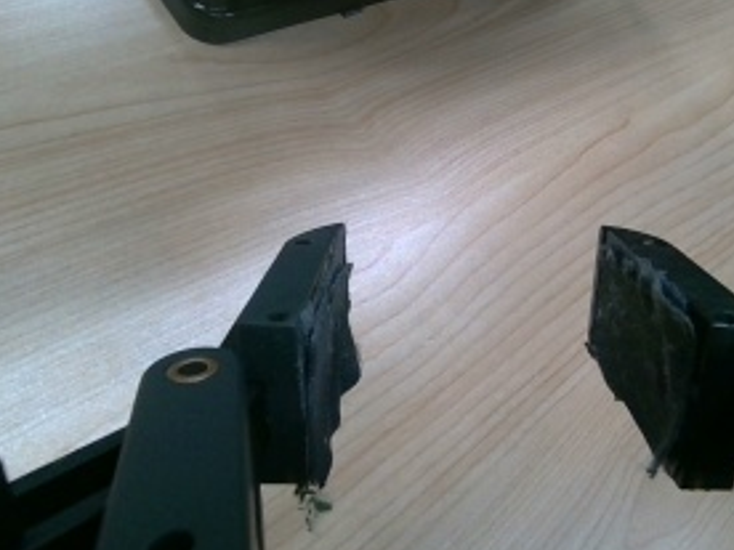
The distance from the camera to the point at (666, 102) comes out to 11.5 inches.
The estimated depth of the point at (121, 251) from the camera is 6.8 inches.
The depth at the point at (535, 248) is 8.8 inches.
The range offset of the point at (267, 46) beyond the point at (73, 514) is 6.0 inches.
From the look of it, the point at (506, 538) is 7.0 inches from the camera.
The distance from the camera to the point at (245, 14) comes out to 8.2 inches.
